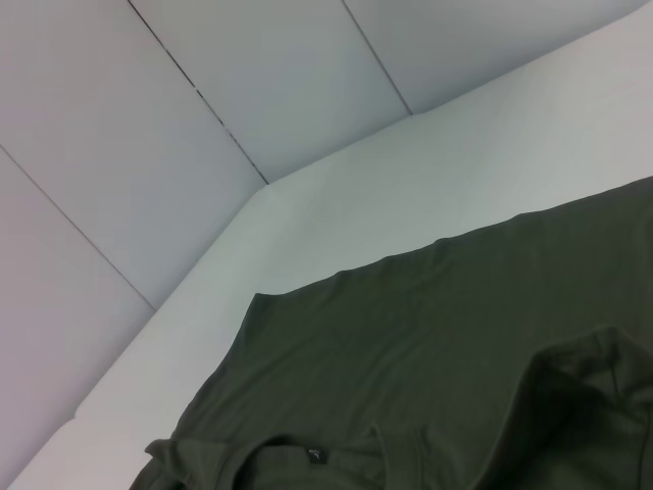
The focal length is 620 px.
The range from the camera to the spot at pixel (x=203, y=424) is 61.4 centimetres.
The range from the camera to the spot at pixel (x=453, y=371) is 45.4 centimetres.
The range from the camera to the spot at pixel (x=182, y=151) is 115.8 centimetres.
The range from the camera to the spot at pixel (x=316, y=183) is 106.7 centimetres.
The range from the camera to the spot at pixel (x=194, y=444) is 59.2 centimetres.
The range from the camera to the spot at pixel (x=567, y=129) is 65.6 centimetres.
